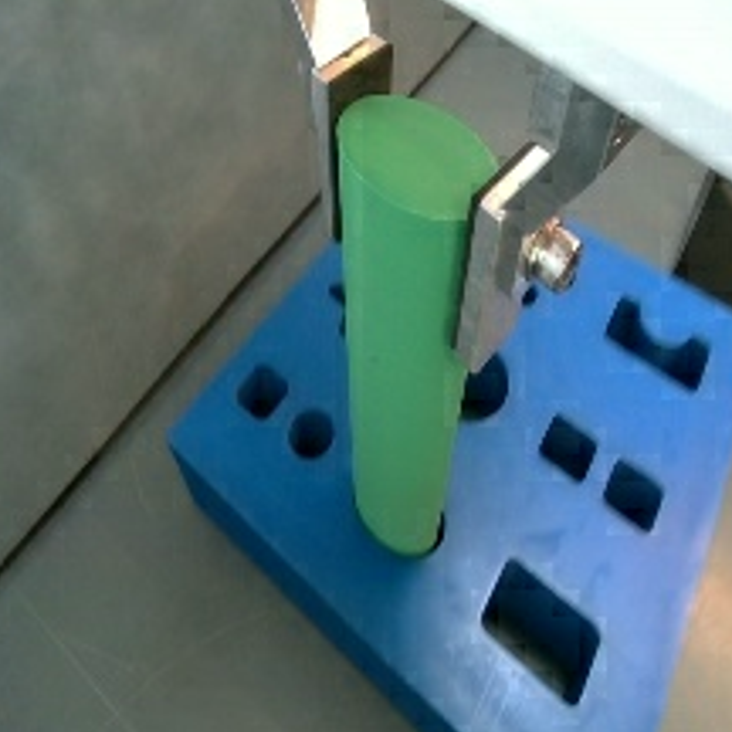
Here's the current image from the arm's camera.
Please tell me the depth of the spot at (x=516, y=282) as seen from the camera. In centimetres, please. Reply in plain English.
Around 12.7 cm.
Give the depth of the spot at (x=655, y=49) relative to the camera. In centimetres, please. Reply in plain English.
Roughly 6.6 cm from the viewpoint.
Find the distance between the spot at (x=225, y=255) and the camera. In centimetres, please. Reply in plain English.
Roughly 36.9 cm.
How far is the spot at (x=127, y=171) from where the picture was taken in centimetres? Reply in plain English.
It's roughly 32.8 cm from the lens.
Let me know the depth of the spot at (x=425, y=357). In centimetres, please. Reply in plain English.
Close to 15.3 cm.
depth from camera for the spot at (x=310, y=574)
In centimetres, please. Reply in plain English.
Approximately 22.6 cm.
